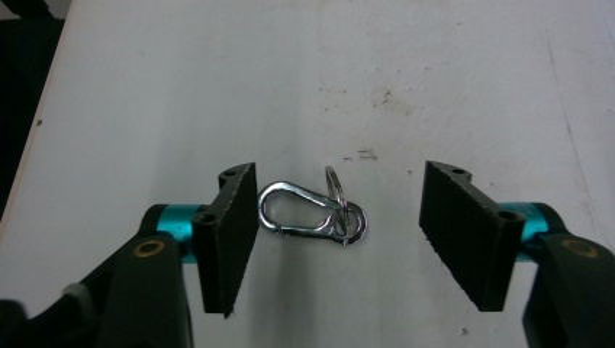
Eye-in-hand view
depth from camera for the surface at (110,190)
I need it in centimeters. 14.4
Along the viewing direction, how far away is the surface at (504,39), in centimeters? 17.1
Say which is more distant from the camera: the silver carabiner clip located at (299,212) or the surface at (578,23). surface at (578,23)
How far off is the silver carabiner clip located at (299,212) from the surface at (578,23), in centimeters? 18.7
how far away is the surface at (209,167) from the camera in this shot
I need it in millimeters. 147
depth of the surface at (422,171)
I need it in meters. 0.147
